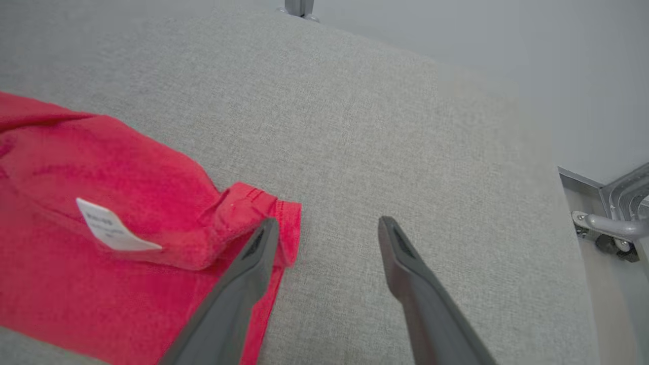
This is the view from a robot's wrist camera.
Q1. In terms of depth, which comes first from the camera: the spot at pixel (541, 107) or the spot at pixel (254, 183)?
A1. spot at pixel (254, 183)

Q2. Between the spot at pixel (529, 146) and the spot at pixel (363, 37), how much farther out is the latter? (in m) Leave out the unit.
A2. 0.061

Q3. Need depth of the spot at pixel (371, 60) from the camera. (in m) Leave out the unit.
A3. 0.297

